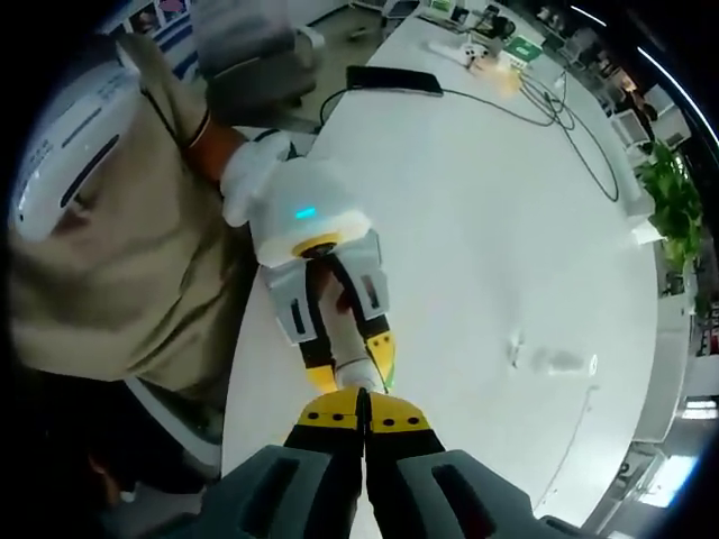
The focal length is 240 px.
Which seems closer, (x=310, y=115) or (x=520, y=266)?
(x=520, y=266)

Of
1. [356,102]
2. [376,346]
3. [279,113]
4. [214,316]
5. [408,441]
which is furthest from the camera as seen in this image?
[279,113]

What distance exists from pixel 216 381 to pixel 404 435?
27.7cm

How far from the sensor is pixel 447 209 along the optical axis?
0.880 ft

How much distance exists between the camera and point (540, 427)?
238 millimetres

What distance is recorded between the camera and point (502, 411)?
0.235m

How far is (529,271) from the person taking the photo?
0.274m

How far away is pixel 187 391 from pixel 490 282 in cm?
42.1

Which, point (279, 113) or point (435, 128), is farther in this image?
point (279, 113)

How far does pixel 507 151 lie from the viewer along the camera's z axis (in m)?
0.312

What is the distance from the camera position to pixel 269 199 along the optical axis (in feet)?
0.342

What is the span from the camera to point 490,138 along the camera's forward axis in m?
0.310

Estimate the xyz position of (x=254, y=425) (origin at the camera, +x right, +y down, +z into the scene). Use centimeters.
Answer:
(-12.1, 15.5, 19.3)

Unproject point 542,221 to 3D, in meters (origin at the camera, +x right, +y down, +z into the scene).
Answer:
(0.269, -0.086, 0.295)

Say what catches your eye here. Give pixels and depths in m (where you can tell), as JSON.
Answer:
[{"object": "tan sleeve", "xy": [173, 99]}, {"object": "bottle", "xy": [357, 366], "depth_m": 0.144}]

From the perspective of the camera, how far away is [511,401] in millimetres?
239

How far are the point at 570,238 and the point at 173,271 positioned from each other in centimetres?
57.1

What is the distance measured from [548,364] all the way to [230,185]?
1.014 ft
